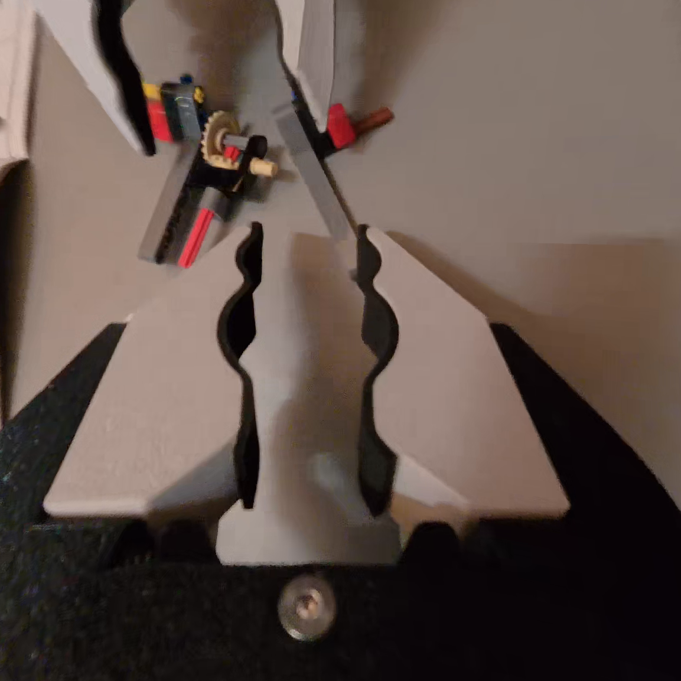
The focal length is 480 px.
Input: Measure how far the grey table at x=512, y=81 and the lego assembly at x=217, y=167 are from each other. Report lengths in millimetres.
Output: ~112 millimetres.
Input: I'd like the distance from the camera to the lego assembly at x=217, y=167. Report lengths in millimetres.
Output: ~161 millimetres.
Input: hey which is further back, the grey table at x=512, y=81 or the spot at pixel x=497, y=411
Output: The grey table at x=512, y=81.
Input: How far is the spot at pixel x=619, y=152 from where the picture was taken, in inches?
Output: ~6.3 inches.
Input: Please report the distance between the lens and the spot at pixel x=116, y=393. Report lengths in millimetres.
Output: ~80 millimetres.
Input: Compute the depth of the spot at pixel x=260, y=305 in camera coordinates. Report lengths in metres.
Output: ~0.173 metres.
